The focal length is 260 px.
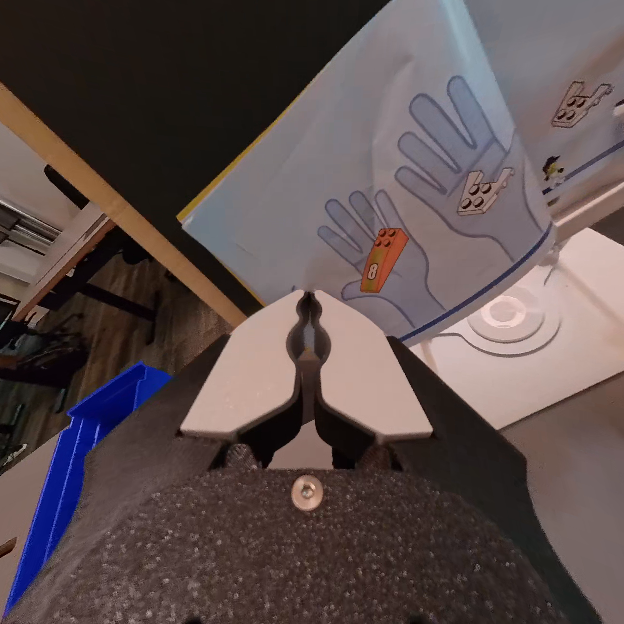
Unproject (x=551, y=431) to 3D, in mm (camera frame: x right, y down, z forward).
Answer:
(197, 99, 216)

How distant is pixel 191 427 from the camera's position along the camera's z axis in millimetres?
64

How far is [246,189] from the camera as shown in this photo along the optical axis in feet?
0.368

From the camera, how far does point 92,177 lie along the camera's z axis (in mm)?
110

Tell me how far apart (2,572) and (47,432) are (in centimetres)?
276.5

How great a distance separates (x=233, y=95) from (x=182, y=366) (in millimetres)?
1864

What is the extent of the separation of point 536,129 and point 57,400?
142.27 inches

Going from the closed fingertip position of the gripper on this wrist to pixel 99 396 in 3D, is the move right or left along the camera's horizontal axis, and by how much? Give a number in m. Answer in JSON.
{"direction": "left", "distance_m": 0.366}

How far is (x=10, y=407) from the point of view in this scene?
319.9 centimetres

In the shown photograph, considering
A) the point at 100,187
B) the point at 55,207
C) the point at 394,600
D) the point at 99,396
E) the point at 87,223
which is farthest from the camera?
the point at 55,207

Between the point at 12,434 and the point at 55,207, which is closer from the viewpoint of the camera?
the point at 12,434

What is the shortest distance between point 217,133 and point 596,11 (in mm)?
144

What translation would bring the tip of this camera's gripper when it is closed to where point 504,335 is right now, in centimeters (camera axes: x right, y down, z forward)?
(18.6, 3.2, 10.8)

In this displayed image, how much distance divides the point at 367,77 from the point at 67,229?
2510 millimetres

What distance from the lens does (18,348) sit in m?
3.150

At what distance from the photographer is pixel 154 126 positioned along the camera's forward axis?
102mm

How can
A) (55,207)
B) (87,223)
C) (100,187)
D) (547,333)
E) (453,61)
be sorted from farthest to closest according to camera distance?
(55,207) > (87,223) > (547,333) > (100,187) > (453,61)

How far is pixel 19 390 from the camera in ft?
10.920

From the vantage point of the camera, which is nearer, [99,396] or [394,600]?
[394,600]

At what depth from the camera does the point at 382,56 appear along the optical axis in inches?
3.51

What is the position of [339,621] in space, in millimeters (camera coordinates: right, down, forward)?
(4, 43, 36)

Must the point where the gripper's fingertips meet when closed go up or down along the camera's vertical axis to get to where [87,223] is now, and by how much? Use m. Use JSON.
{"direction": "up", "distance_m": 0.503}

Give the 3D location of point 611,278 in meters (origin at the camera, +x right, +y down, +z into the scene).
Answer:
(0.267, -0.030, 0.234)

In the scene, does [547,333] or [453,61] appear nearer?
[453,61]

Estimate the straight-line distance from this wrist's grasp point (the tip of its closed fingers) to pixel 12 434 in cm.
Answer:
432.9

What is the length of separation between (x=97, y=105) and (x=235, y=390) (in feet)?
0.386

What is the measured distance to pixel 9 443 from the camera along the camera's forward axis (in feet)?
8.888
